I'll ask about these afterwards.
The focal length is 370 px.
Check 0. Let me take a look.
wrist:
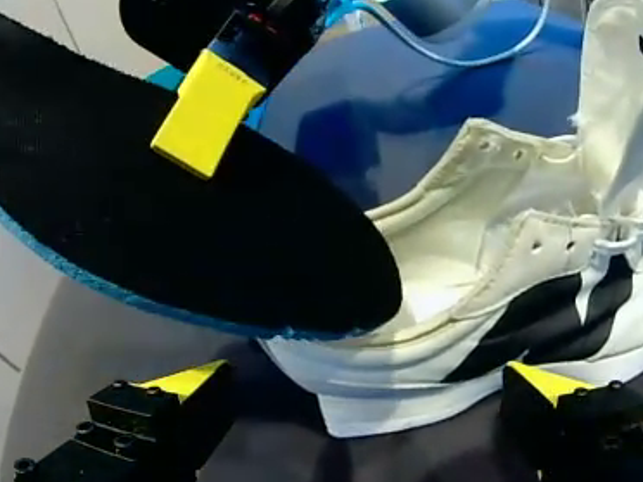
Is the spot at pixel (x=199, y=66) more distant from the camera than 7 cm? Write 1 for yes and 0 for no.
1
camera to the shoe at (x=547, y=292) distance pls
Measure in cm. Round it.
12 cm
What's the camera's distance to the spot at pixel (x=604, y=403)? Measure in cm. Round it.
6 cm
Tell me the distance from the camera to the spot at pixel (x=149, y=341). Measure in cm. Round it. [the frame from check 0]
30 cm
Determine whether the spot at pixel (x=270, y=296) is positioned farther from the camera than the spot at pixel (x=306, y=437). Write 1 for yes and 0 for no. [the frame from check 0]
0
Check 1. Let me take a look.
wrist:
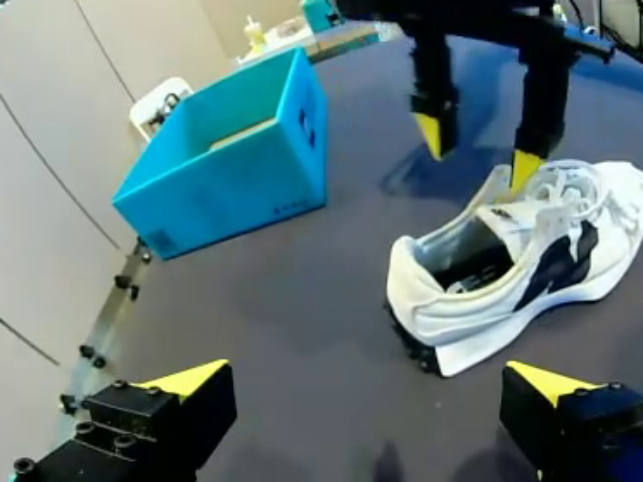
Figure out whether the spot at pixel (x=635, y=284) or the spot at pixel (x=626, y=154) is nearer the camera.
the spot at pixel (x=635, y=284)
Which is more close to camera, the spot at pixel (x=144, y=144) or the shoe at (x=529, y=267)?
the shoe at (x=529, y=267)
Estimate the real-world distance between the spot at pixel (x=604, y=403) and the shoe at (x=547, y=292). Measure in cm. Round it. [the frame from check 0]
6 cm
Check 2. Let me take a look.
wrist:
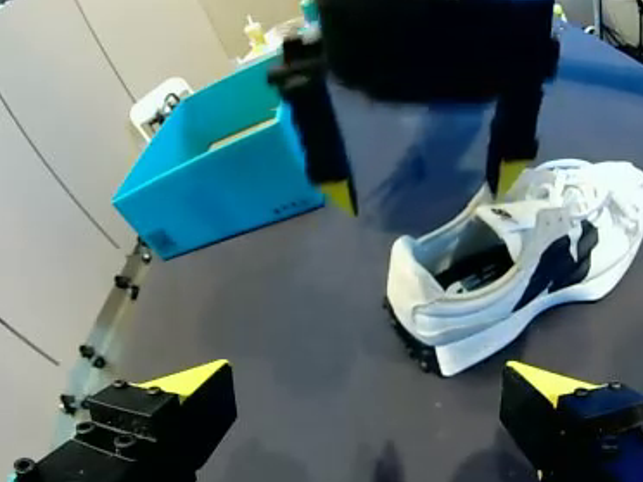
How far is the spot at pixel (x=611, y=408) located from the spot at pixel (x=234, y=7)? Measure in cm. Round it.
280 cm
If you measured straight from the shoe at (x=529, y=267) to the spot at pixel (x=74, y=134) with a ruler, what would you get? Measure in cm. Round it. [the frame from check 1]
235 cm
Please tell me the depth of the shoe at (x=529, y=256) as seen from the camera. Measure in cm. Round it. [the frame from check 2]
22 cm
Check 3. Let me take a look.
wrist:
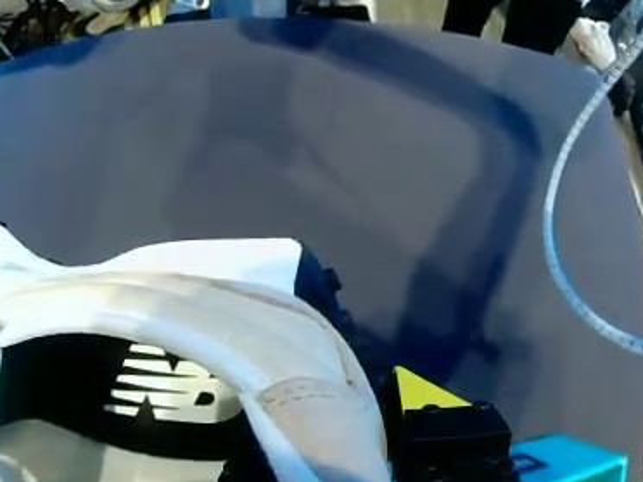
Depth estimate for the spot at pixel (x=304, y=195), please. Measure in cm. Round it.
45 cm
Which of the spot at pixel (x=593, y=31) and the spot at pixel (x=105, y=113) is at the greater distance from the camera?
the spot at pixel (x=593, y=31)
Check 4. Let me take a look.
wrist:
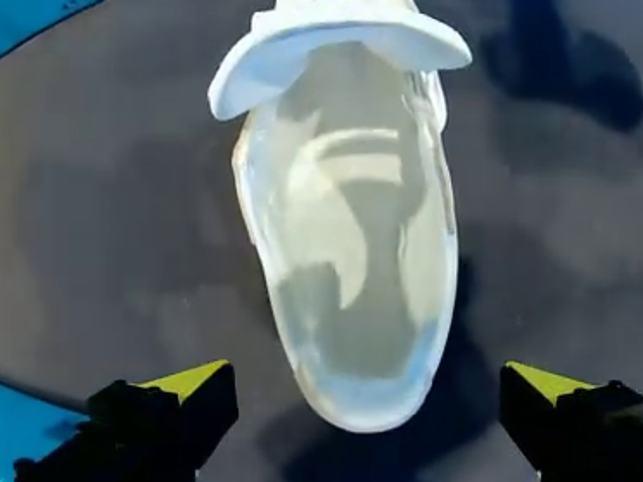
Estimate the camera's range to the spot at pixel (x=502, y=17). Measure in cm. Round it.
22 cm
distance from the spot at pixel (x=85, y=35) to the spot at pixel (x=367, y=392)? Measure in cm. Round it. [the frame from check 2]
261 cm
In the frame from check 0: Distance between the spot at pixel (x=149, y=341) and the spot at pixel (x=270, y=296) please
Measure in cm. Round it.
26 cm
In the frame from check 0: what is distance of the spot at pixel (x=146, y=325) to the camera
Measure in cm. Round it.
32 cm
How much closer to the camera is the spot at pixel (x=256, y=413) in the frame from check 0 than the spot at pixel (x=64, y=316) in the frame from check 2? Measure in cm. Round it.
144 cm
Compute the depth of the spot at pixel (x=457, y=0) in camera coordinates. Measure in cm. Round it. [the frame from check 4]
23 cm
